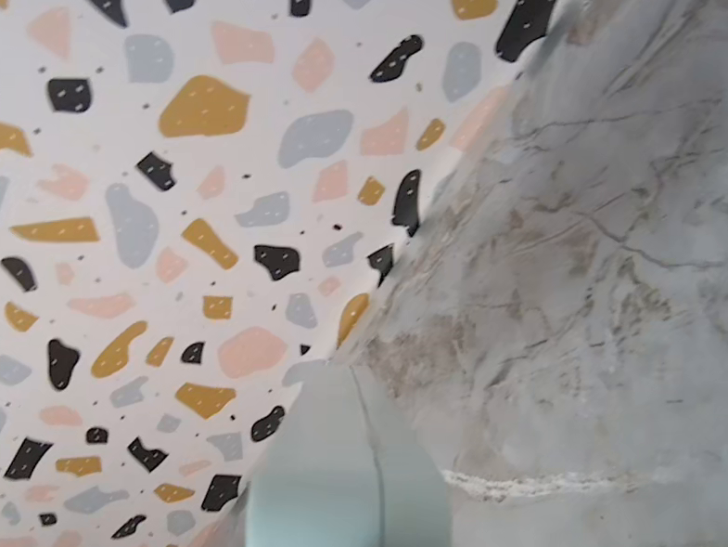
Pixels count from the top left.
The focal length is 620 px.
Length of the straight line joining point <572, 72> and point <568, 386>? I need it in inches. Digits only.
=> 7.8
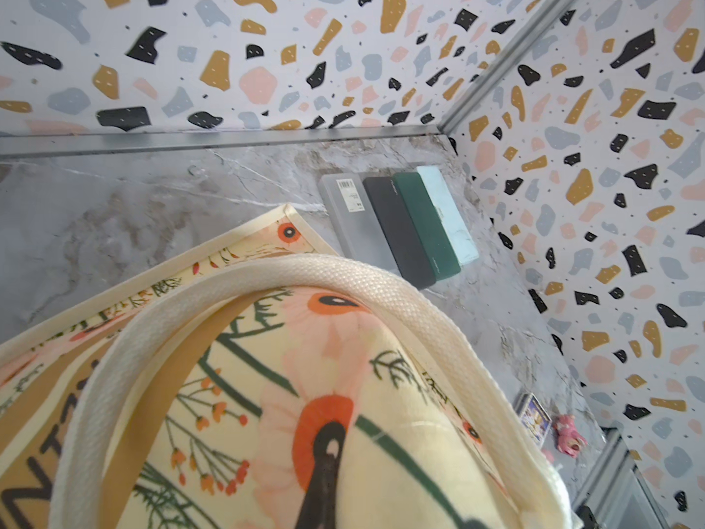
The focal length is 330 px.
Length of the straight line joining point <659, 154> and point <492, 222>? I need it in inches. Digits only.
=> 12.2
